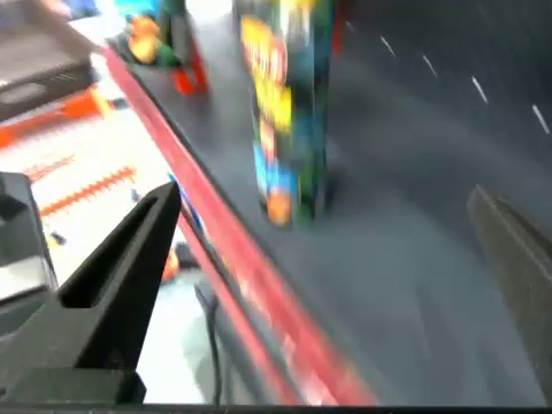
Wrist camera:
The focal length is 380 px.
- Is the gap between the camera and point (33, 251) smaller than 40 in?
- Yes.
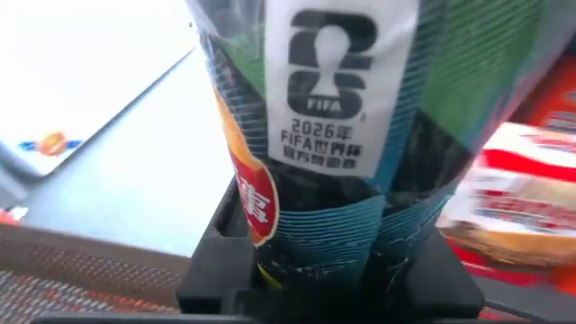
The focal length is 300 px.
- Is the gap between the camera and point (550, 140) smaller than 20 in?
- Yes.
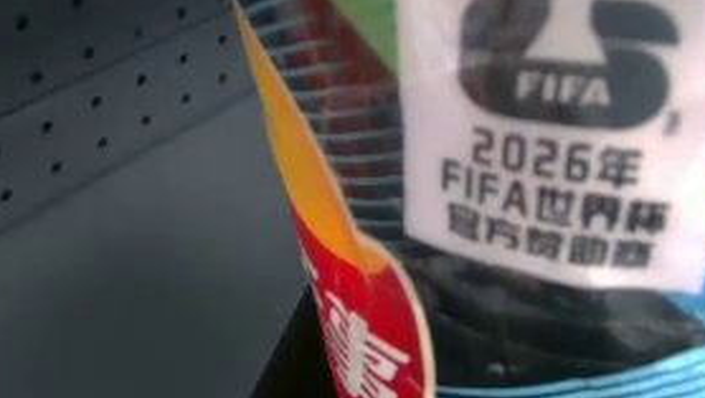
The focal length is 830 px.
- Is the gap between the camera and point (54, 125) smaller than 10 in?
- No.
